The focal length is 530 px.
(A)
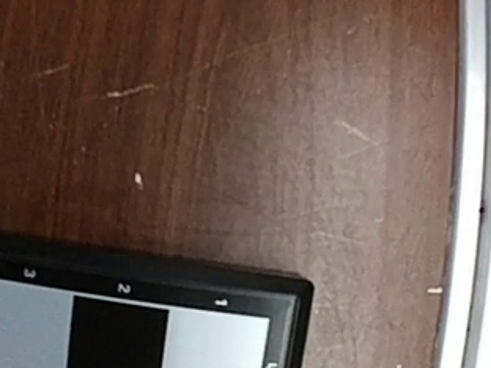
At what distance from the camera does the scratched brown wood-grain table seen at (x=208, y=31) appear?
about 18.7 cm

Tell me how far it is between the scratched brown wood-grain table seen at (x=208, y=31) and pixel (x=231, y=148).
about 4.4 cm

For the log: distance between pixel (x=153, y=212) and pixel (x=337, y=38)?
about 9.4 cm

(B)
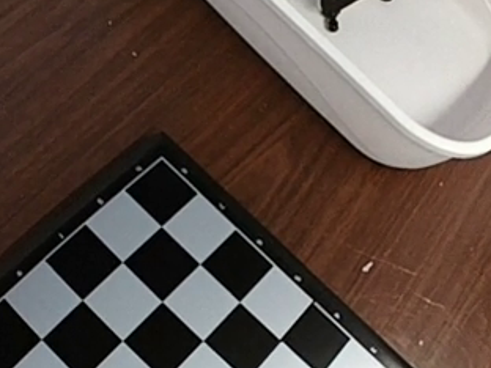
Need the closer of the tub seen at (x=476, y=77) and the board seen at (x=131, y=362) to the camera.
the board

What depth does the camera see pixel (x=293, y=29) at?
about 32.0 cm

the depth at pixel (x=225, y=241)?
about 31.1 cm

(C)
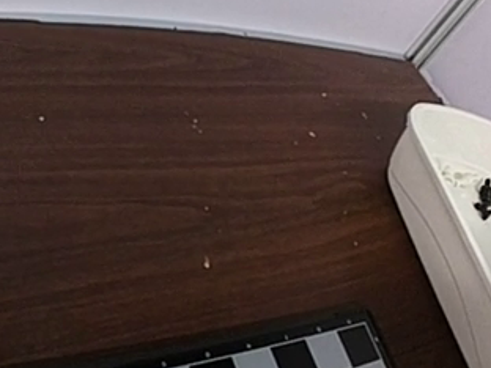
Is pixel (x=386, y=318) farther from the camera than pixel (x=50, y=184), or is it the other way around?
pixel (x=386, y=318)

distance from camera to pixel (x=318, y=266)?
about 44.3 cm

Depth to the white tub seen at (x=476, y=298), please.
about 42.2 cm

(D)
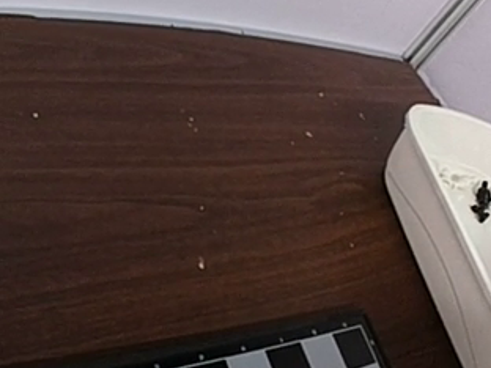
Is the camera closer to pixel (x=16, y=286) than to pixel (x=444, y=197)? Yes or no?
yes

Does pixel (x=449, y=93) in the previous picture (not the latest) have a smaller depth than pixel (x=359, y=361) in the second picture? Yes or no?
no

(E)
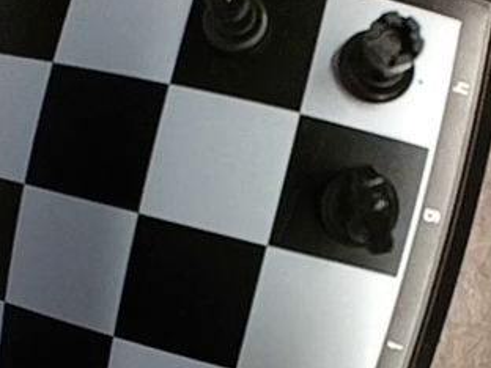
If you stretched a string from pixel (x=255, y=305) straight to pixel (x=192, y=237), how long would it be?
about 2.2 cm

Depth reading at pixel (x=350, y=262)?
about 11.9 cm

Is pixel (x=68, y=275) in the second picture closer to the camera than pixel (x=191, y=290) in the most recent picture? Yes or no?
no

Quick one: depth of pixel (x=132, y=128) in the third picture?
about 44.8 cm

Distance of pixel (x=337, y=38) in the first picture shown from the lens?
about 19.4 cm

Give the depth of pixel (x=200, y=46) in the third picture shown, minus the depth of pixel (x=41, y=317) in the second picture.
30.9 cm

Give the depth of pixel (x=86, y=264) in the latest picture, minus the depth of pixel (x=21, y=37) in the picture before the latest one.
-32.5 cm

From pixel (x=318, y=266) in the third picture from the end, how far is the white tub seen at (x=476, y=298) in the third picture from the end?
about 14.2 cm

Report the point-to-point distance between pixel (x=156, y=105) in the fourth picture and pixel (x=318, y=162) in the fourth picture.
about 17.2 cm

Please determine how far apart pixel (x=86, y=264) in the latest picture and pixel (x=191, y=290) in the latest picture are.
about 2.7 cm

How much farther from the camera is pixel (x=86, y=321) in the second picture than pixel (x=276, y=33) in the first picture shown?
8.0 cm

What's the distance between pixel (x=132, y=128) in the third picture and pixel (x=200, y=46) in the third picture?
about 17.0 cm

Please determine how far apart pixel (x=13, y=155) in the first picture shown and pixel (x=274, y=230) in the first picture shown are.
about 9.7 cm

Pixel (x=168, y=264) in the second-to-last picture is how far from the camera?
about 37.4 cm

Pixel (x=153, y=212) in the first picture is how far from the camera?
about 18.1 cm

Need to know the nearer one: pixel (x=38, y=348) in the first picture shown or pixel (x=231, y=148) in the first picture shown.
pixel (x=38, y=348) in the first picture shown

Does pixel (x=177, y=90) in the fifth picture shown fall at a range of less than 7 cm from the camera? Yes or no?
no

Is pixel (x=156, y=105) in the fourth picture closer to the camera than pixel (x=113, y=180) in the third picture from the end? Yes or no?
no

